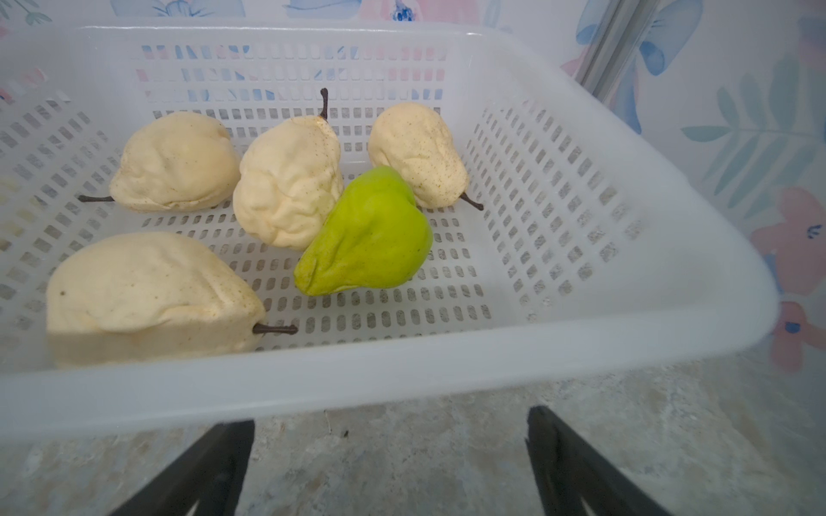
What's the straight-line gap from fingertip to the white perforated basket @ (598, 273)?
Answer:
12 cm
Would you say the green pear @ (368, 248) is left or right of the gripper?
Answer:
left
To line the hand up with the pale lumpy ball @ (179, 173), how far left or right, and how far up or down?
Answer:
15 cm to the left, then 5 cm up
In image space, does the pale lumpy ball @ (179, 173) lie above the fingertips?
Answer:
yes
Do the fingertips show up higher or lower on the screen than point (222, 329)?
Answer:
lower
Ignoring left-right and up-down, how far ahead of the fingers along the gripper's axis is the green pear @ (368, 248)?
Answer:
9 cm
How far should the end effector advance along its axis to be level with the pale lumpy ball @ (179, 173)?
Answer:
14 cm
